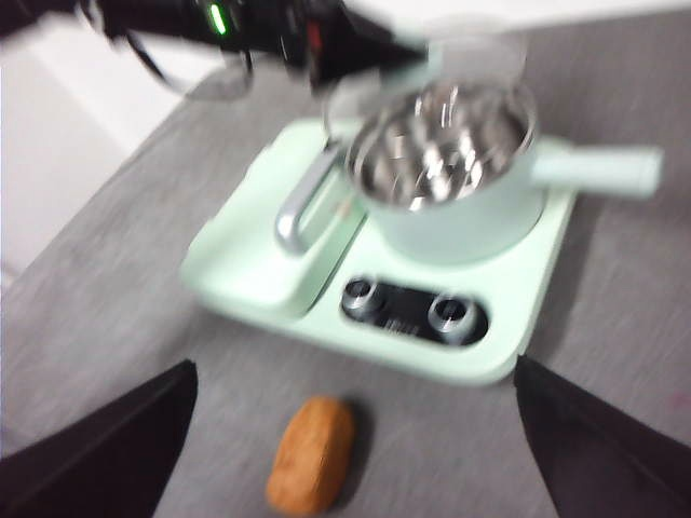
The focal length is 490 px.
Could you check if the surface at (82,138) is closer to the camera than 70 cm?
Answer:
No.
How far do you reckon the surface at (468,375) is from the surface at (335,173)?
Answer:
22.5 cm.
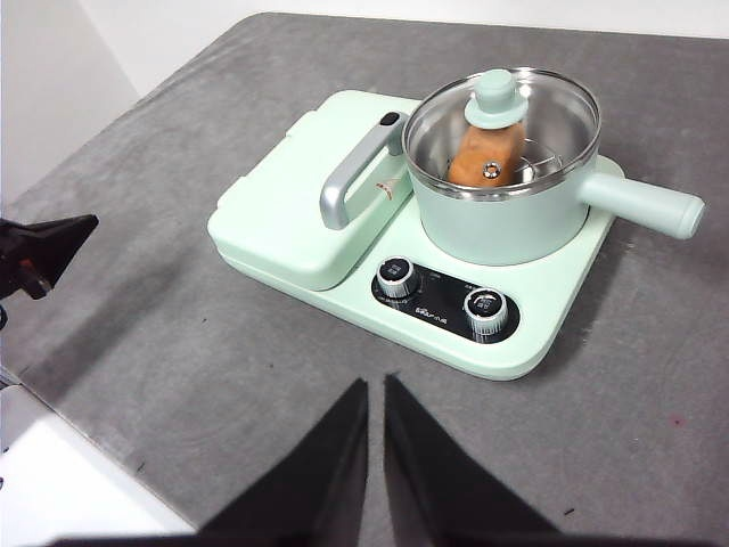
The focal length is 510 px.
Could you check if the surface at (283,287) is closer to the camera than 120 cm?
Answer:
Yes.
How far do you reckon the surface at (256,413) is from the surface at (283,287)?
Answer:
11.9 cm.
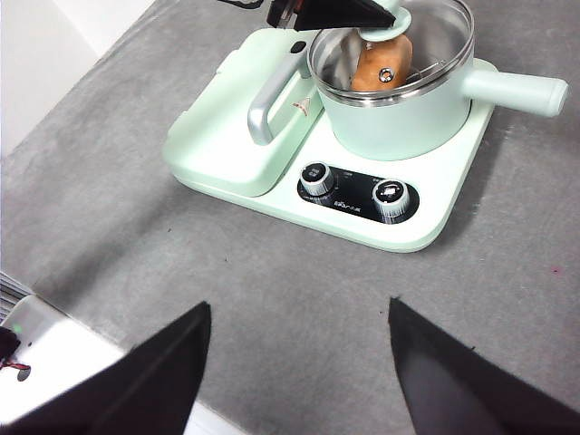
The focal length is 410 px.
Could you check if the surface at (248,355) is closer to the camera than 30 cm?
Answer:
No.
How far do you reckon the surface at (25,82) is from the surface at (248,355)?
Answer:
128.1 cm.
